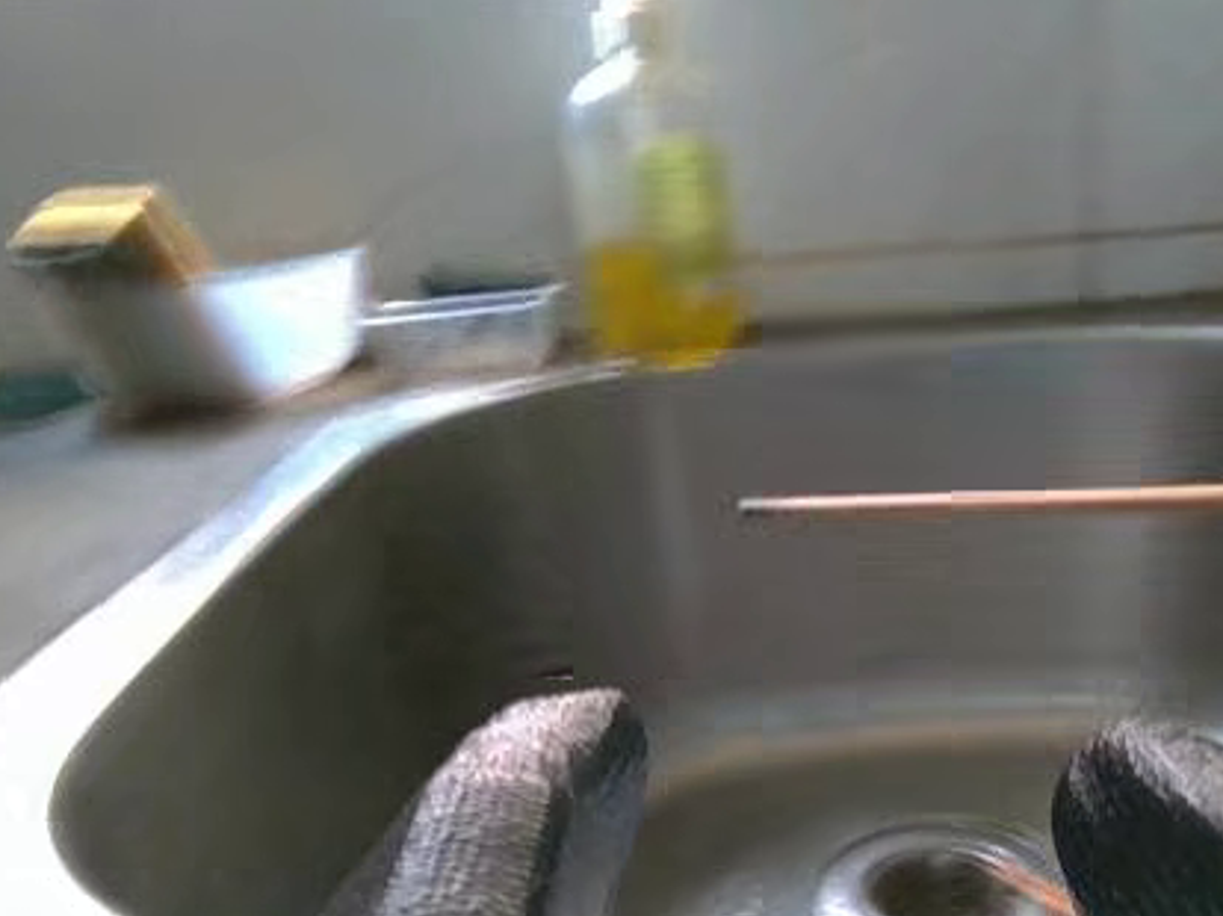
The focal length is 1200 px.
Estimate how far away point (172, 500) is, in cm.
39.8
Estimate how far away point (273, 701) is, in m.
0.334
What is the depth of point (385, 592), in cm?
42.9
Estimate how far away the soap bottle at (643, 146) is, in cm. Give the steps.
Actual size ≈ 6.3 cm
Edges: (569, 156), (709, 138)
Apparent size = √((709 - 569)² + (156 - 138)²) = 141 px
Depth = focal length × actual size / apparent size = 1200 × 6.3 / 141 = 53.6 cm
